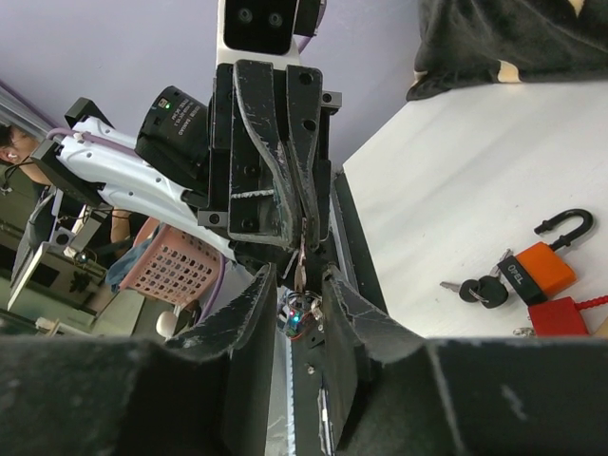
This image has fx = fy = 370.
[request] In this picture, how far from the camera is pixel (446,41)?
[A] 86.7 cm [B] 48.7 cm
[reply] [B] 48.7 cm
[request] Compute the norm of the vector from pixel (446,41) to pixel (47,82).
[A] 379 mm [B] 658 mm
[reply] [B] 658 mm
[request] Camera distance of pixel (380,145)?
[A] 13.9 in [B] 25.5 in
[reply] [B] 25.5 in
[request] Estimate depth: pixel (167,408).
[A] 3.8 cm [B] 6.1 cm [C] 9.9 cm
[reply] [A] 3.8 cm
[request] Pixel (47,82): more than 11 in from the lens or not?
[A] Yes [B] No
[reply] [A] Yes
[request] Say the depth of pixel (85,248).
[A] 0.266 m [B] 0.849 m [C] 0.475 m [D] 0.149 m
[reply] [B] 0.849 m
